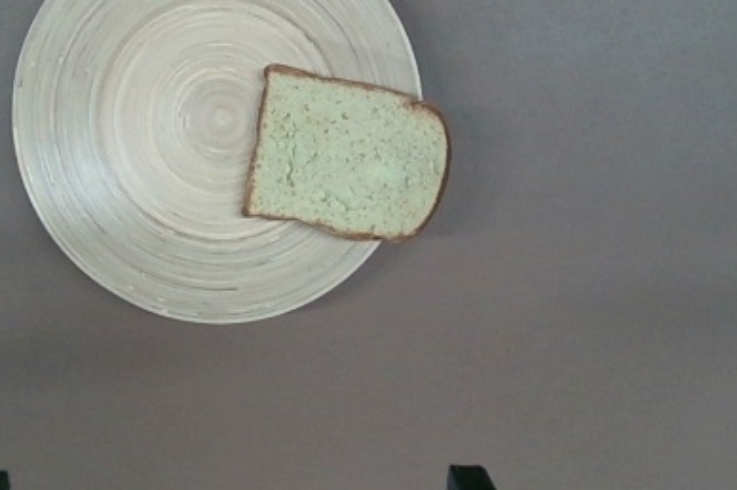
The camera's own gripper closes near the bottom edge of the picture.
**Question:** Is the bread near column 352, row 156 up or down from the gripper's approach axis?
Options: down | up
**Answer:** up

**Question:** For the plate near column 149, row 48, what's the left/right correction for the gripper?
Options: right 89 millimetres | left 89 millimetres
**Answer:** left 89 millimetres

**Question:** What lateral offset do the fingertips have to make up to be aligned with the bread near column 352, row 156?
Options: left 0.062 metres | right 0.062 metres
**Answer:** right 0.062 metres

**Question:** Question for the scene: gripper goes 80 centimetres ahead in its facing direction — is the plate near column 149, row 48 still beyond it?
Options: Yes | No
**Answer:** No

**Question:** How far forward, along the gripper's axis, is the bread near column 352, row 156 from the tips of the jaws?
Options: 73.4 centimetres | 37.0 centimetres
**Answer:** 37.0 centimetres

